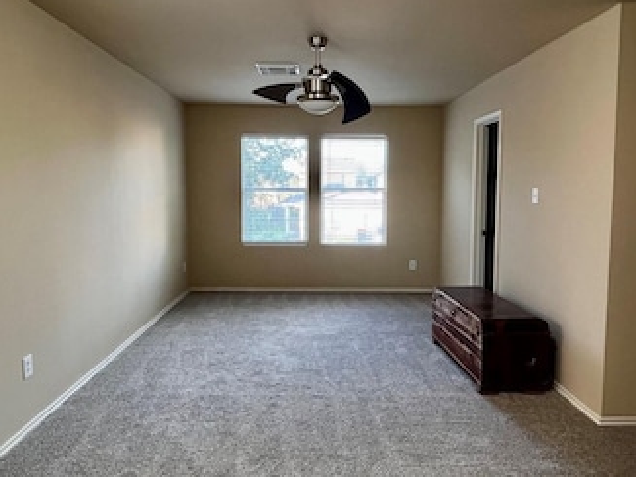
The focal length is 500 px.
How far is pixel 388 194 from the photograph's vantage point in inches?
260

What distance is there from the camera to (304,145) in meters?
6.51

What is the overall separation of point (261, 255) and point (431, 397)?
372 centimetres

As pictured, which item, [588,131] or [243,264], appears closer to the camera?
[588,131]

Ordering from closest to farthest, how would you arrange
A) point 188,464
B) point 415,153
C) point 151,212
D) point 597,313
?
point 188,464
point 597,313
point 151,212
point 415,153

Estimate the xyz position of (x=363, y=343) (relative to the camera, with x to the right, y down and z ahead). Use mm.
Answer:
(398, 928, 4511)

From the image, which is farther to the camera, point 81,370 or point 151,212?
point 151,212

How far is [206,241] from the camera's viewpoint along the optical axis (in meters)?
6.56

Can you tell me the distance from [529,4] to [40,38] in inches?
109

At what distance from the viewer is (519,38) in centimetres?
340

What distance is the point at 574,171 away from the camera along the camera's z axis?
10.7 ft

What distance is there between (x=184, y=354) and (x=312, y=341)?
3.68ft

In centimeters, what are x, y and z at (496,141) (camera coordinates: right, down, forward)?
(185, -102, 523)

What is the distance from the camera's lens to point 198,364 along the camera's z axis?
3899mm

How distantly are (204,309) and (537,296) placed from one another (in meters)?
3.47

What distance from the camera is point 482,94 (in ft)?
16.4

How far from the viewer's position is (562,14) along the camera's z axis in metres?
2.92

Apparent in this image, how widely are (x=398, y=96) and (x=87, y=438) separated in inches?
181

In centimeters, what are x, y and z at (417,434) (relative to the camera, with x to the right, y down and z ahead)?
(55, 109, 283)

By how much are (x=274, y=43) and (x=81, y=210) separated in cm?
177

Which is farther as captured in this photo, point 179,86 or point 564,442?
point 179,86

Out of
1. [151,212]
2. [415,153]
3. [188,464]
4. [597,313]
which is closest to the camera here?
[188,464]

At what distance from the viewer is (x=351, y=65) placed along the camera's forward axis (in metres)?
4.19
